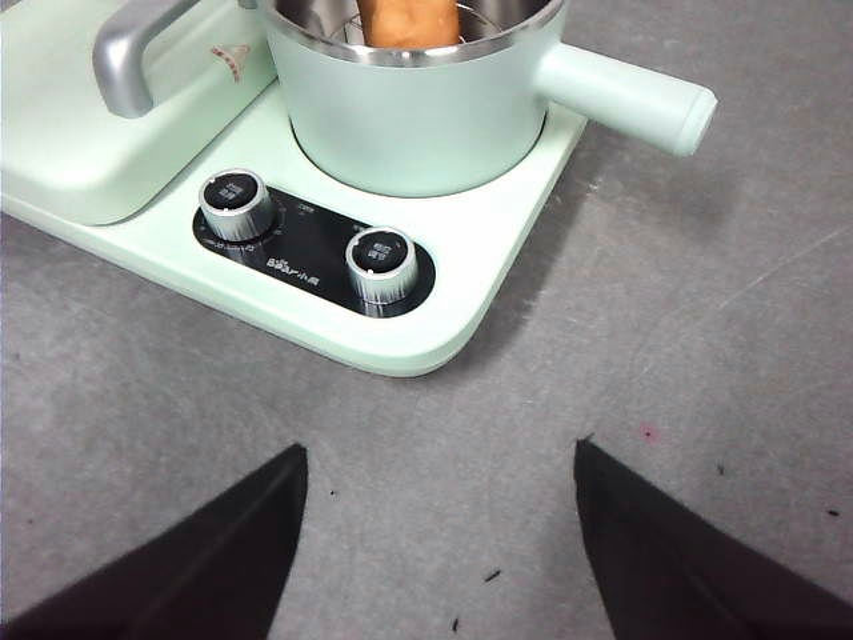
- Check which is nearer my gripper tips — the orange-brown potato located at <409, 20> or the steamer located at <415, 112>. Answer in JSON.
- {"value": "steamer"}
